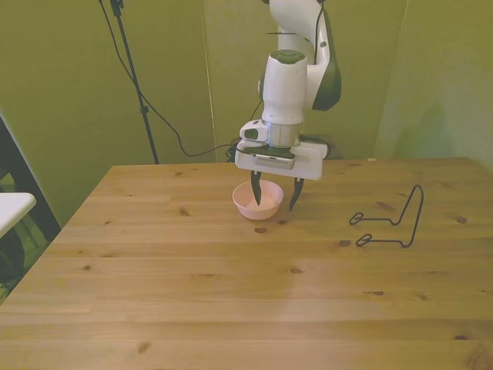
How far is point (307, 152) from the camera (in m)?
0.645
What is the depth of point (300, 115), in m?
0.622
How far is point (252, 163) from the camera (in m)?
0.697
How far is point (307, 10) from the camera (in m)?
0.698
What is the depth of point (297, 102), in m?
0.594
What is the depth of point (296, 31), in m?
0.755
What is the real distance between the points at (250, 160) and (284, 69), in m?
0.214
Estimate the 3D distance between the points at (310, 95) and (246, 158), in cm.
19.5
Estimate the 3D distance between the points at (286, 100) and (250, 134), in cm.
10.9
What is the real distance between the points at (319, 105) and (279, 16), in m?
0.253
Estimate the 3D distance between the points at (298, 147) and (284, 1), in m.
0.349
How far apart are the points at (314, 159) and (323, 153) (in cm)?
2.4
